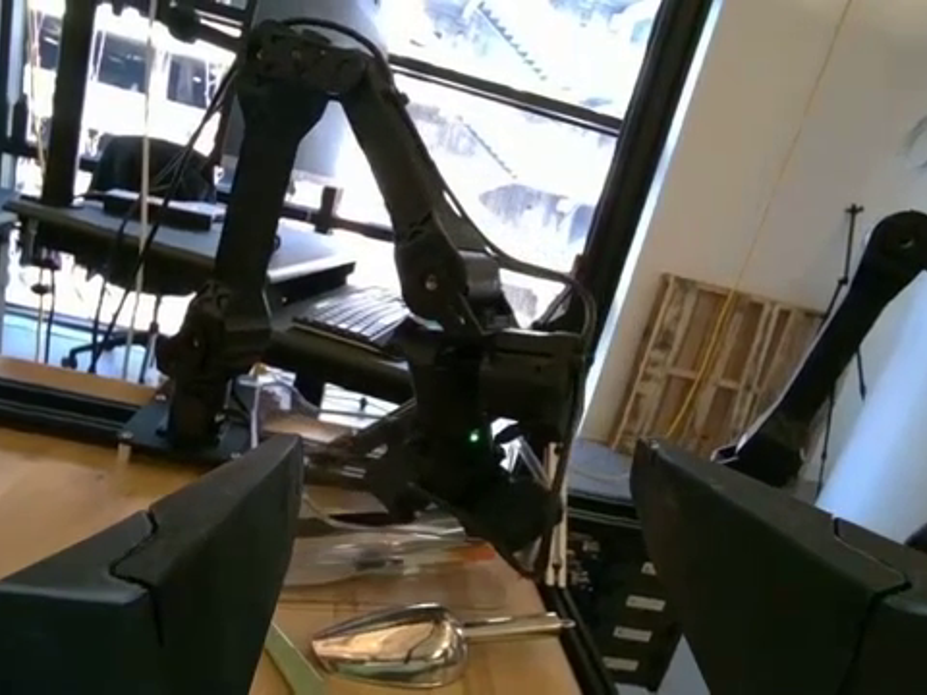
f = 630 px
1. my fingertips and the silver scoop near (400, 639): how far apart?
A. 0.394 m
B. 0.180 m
A
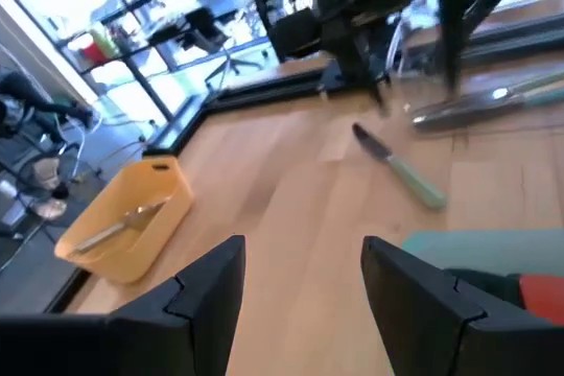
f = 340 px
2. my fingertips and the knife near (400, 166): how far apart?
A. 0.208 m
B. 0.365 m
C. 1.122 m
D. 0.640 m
B
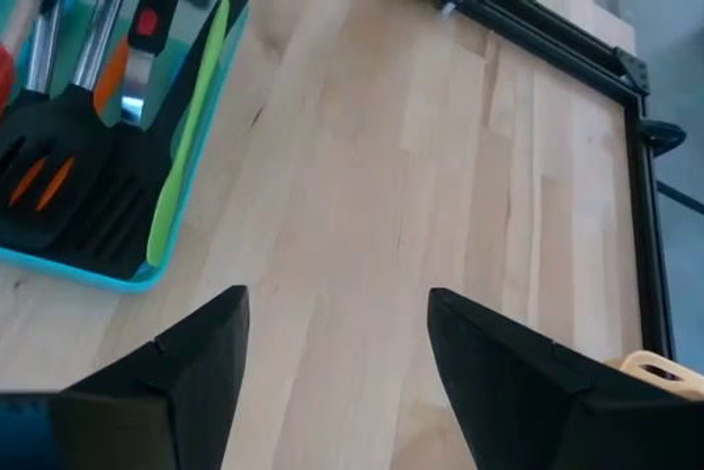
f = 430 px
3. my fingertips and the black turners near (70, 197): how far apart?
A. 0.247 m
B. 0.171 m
A
